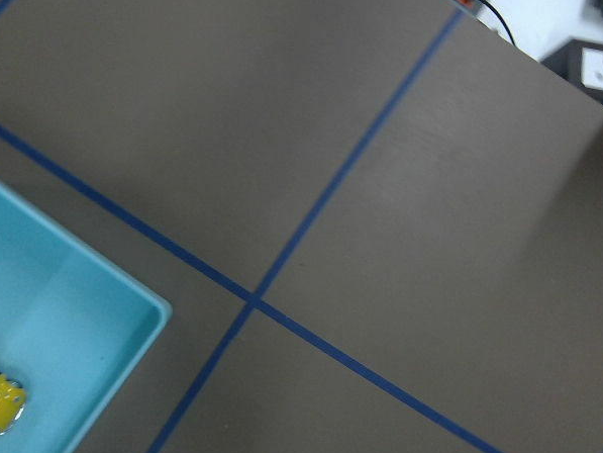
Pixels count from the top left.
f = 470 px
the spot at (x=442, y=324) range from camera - 48 centimeters
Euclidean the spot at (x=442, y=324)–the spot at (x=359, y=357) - 9 centimeters
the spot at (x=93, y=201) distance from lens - 46 centimeters
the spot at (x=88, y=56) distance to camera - 47 centimeters
